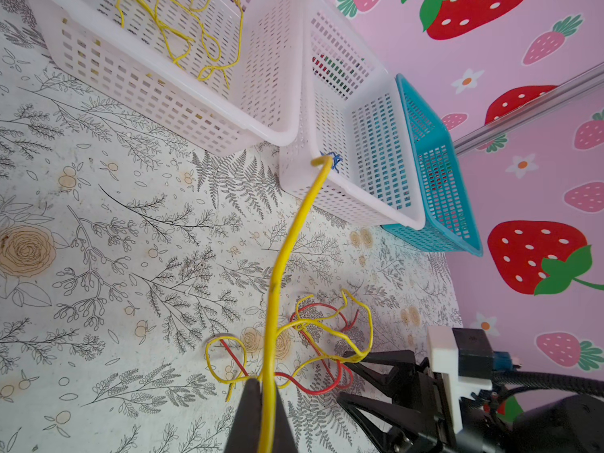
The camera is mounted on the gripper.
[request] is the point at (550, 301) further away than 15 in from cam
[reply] yes
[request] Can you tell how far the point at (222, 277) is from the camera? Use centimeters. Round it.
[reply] 30 cm
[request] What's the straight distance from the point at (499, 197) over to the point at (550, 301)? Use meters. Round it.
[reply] 0.26 m
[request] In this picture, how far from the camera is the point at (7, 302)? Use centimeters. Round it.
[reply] 16 cm
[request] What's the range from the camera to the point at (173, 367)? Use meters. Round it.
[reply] 0.23 m
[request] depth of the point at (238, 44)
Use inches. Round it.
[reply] 17 in
